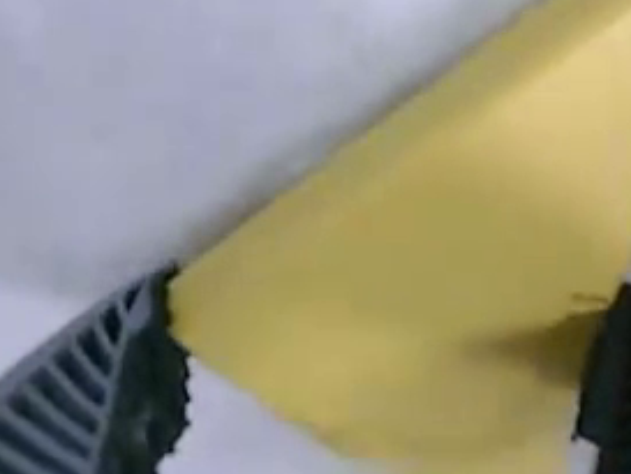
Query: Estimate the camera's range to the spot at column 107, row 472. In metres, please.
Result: 0.10 metres
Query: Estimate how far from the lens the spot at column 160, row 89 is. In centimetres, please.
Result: 12 centimetres
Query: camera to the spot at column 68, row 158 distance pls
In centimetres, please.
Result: 12 centimetres
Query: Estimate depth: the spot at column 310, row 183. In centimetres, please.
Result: 12 centimetres
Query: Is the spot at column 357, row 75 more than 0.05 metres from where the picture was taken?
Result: yep
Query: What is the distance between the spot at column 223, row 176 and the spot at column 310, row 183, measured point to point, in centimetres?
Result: 1 centimetre
